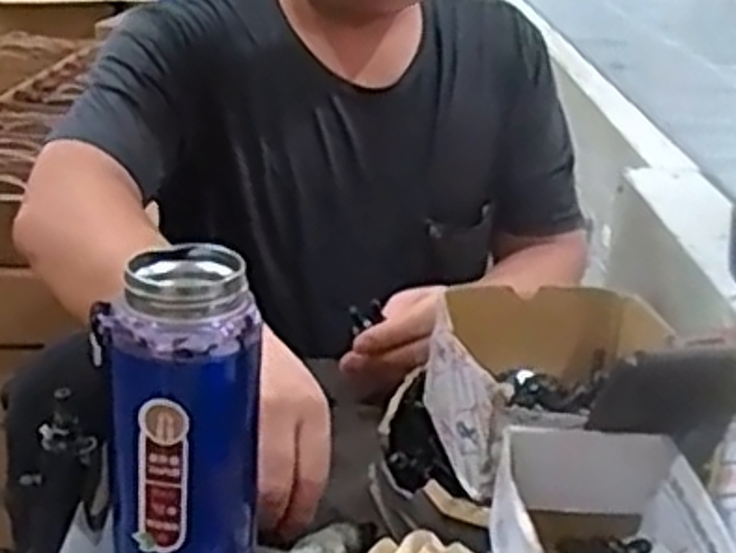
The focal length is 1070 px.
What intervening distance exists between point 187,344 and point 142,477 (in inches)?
2.87

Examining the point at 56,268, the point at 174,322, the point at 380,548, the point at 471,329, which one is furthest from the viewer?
the point at 56,268

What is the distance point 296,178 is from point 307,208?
0.105 feet

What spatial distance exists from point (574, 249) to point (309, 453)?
526 millimetres

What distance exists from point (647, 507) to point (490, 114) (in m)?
0.635

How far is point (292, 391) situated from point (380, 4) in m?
0.475

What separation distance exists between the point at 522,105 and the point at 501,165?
7.1cm

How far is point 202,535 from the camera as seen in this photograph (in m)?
0.583

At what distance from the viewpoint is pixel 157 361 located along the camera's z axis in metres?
0.531

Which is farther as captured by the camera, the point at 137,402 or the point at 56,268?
the point at 56,268

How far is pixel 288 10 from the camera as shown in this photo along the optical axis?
41.50 inches

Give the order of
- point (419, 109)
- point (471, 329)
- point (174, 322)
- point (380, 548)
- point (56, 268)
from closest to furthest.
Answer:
1. point (174, 322)
2. point (380, 548)
3. point (471, 329)
4. point (56, 268)
5. point (419, 109)

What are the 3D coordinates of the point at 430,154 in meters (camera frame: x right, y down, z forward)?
(0.063, -0.124, 1.075)

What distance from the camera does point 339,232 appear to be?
1.062 metres

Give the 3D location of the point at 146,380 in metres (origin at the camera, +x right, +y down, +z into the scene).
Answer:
(-0.111, 0.052, 0.533)

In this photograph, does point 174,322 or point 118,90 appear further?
point 118,90

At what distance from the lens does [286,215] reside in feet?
3.445

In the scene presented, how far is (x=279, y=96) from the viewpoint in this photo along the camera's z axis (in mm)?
1025

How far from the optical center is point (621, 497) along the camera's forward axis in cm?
55.1

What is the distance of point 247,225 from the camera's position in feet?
3.415

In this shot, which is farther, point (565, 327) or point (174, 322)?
point (565, 327)

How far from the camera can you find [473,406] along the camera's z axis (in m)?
0.632

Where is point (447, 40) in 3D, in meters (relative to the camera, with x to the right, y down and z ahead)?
(0.082, -0.246, 1.104)
